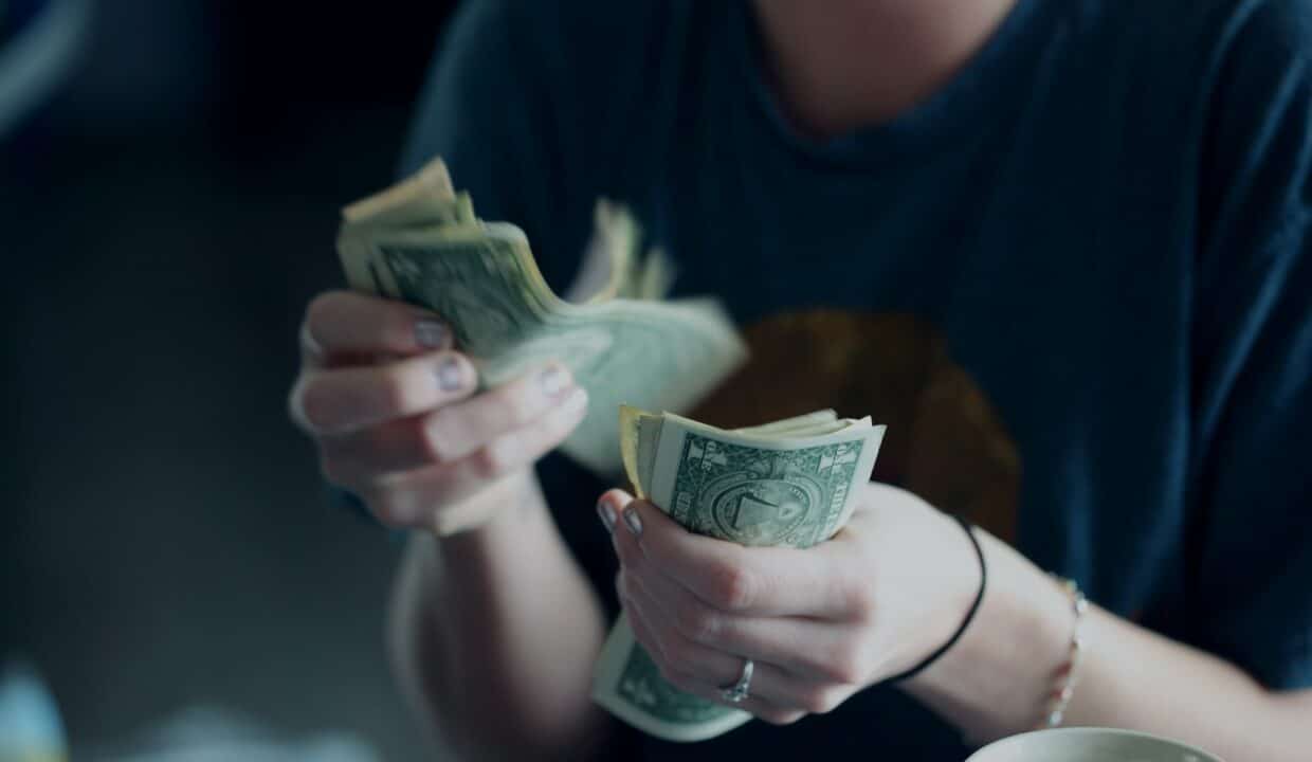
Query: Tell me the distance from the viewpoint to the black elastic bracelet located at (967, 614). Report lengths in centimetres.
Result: Roughly 68.0 cm.
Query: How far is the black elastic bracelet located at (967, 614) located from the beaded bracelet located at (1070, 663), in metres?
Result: They're about 0.048 m apart.
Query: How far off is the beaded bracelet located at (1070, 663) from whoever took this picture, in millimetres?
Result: About 701 mm.
